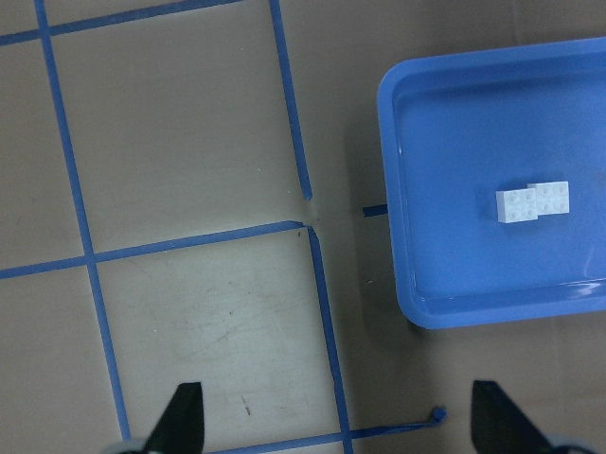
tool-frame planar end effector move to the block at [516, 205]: Right by 200 millimetres, then up by 51 millimetres.
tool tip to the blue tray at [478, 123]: 378 millimetres.
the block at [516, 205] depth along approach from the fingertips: 287 millimetres.
